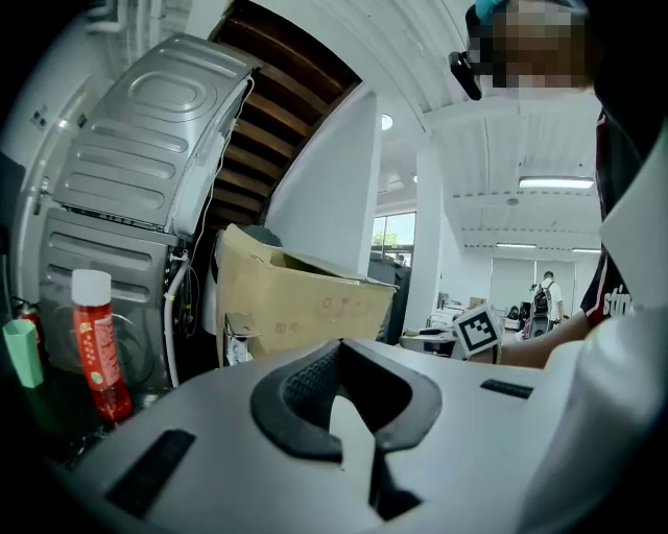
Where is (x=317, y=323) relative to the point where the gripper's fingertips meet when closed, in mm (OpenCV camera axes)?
(-54, 99, 282)

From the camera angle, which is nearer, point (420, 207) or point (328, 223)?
point (328, 223)

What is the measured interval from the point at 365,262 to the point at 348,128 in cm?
123.1

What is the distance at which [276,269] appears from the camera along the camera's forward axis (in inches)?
12.07

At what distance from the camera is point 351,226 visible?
36.62 inches

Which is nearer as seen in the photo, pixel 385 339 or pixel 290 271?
pixel 290 271

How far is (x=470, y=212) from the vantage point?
9.572 feet

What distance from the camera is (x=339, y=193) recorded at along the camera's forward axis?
3.483ft

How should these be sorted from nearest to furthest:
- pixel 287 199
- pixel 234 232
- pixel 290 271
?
pixel 290 271 < pixel 234 232 < pixel 287 199

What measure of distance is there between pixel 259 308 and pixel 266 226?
2.09 m

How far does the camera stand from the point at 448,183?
226.4cm

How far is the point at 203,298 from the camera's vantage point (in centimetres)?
94.8

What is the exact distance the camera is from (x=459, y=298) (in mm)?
5162

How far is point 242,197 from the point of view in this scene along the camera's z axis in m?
1.75

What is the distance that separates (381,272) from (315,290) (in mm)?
946

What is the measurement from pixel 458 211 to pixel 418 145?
8.328 ft

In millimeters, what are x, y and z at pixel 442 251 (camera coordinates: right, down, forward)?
(1052, -132, 1385)

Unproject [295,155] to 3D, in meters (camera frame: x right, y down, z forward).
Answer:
(-0.425, -1.172, 1.462)

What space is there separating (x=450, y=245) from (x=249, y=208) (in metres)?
7.08

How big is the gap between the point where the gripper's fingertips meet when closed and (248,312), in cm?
27.5

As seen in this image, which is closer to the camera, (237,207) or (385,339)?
(385,339)

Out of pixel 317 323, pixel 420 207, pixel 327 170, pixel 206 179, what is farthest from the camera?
pixel 420 207

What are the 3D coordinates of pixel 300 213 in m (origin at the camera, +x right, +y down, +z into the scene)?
(-0.338, -0.494, 1.436)

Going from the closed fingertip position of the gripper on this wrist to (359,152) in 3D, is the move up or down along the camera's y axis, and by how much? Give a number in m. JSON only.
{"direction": "up", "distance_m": 0.864}

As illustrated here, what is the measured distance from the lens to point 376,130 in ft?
3.02

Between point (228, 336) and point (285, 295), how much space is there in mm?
141

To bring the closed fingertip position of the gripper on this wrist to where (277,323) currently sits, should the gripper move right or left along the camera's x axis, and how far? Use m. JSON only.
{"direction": "left", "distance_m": 0.138}
